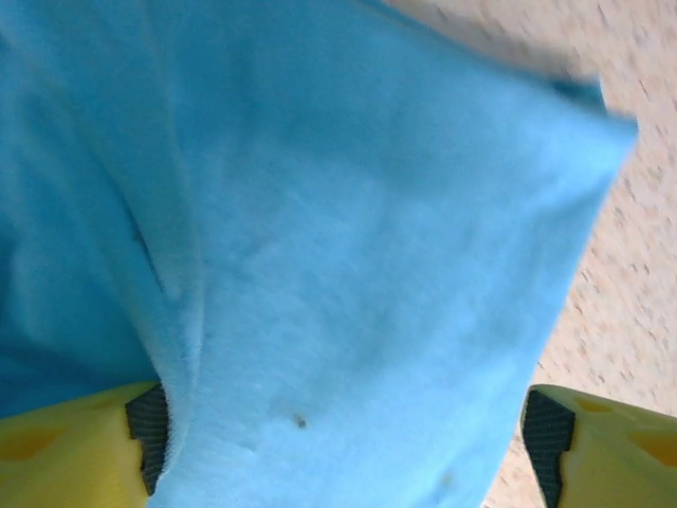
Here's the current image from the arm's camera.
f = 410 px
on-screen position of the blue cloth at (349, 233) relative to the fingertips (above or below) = above
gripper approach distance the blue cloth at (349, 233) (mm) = 61
